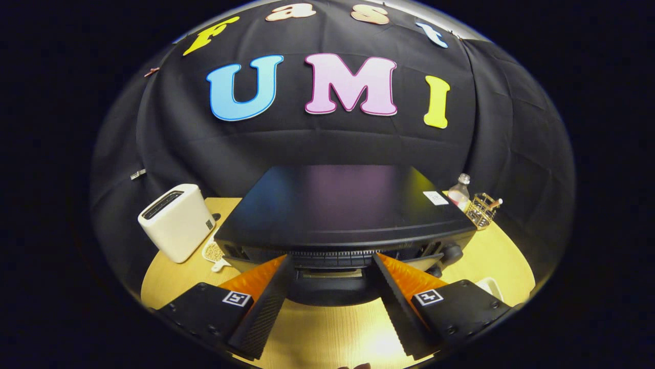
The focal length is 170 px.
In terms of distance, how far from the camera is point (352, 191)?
24.3cm

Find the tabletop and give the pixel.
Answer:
(327, 333)

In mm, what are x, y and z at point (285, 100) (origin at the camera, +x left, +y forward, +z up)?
(175, 520, 385)

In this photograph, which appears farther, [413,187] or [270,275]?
[413,187]

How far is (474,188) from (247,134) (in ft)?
4.184

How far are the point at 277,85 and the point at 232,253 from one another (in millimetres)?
629

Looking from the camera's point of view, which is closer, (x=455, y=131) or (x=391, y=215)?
(x=391, y=215)

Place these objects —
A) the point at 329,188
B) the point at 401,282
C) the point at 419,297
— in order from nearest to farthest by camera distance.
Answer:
the point at 419,297
the point at 401,282
the point at 329,188

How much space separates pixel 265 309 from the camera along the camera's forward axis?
65 mm

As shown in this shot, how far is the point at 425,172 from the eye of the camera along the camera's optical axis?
761mm

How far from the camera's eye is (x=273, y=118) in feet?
1.801

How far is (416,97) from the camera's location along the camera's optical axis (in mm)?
554

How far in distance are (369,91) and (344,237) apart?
632mm

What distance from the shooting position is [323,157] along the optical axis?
25.99 inches

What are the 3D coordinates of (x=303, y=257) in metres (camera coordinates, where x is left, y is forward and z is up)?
(0.029, 0.153, -0.075)

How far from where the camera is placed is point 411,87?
0.527 meters

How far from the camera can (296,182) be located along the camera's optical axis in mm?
270

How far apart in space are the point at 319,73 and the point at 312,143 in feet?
1.075
